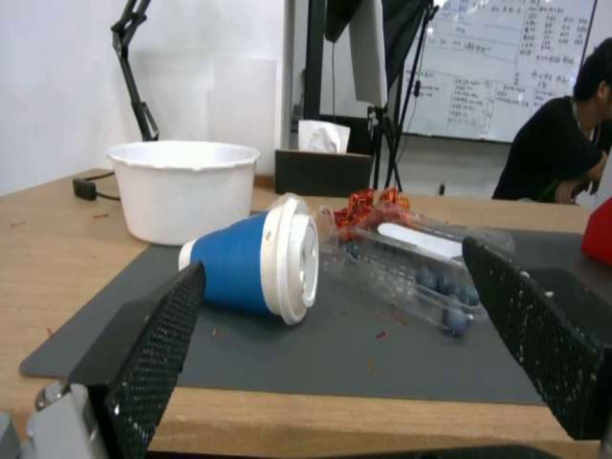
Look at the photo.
The nearer to the camera, of point 437,187 and point 120,94, is point 120,94.
Behind point 90,78, at a greater camera distance, sits point 524,99, by 68in.
Point 377,393 has a depth from the camera of 9in.
Looking at point 285,225 and point 101,284, the camera sits closer to point 285,225.
The estimated distance from point 437,187 to point 524,99 is 33in.
